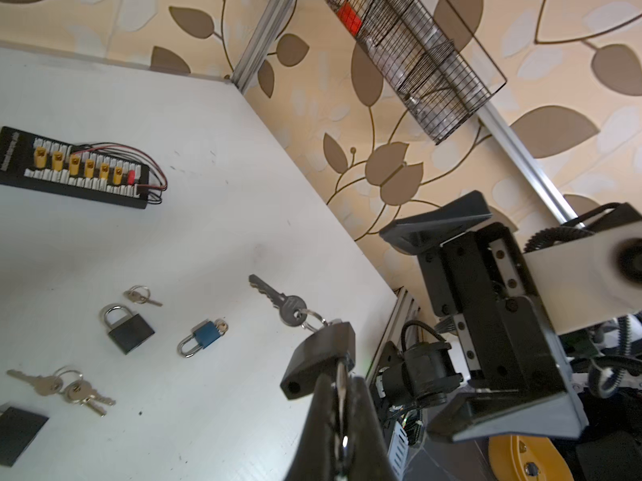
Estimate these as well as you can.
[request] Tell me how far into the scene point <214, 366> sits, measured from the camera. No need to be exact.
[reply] I'd say 0.36 metres.
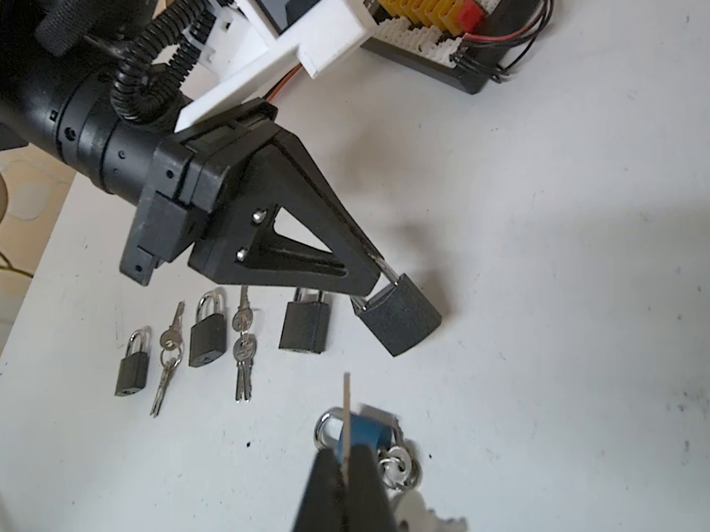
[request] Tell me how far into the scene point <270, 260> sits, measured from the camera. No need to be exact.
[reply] I'd say 0.24 metres.
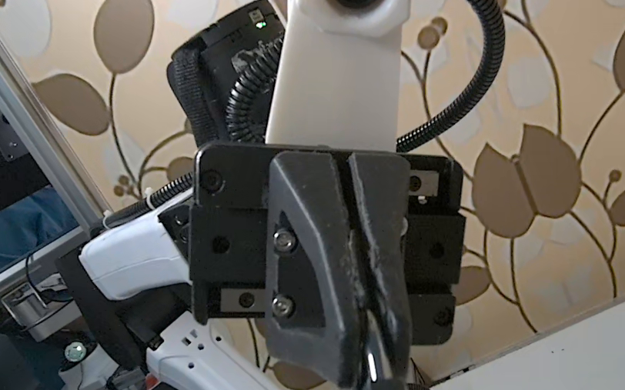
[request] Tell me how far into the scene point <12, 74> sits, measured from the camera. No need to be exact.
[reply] I'd say 0.73 metres.
